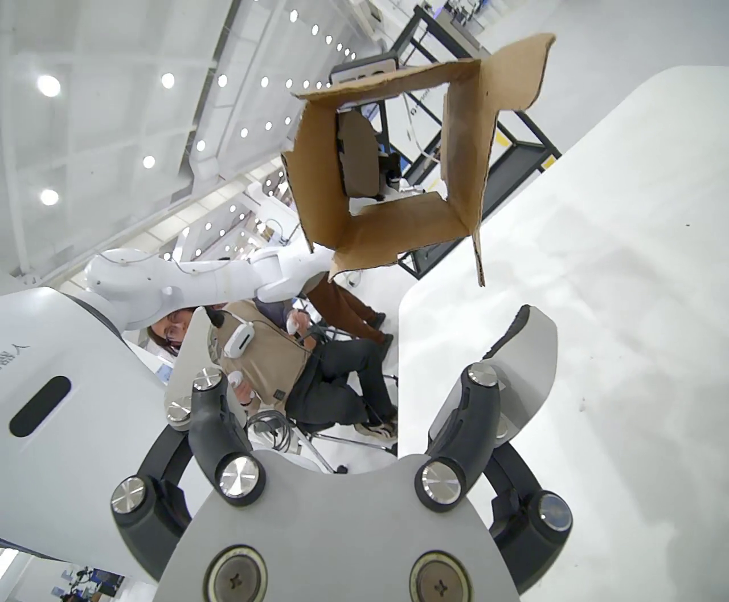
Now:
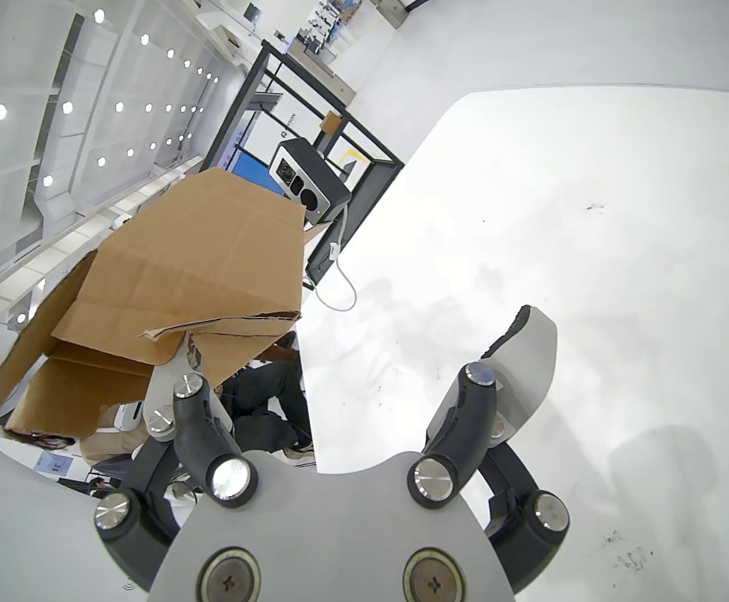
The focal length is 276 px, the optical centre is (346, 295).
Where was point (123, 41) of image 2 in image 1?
[275, 17]
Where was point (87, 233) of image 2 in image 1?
[226, 194]
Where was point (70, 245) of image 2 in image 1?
[211, 203]
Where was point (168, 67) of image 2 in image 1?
[311, 44]
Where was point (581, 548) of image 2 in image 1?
out of view
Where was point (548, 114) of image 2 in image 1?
out of view
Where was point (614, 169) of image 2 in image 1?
out of view
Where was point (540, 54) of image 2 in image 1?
out of view
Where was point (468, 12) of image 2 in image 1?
out of view
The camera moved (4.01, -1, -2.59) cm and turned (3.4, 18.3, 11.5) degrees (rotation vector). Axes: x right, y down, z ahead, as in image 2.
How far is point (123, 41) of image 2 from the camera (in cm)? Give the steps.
Match in image 1: (275, 17)
Lens distortion: too large to triangulate
Depth by eye ~ 370.9 cm
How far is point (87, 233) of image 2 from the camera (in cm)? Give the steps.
Match in image 1: (226, 194)
Lens distortion: small
With the camera's turn undone = (226, 194) rotated by (-3.4, -18.3, -11.5) degrees = (82, 232)
Parallax in x = 82 - 87 = -5 px, too small to triangulate
Depth by eye ~ 435.1 cm
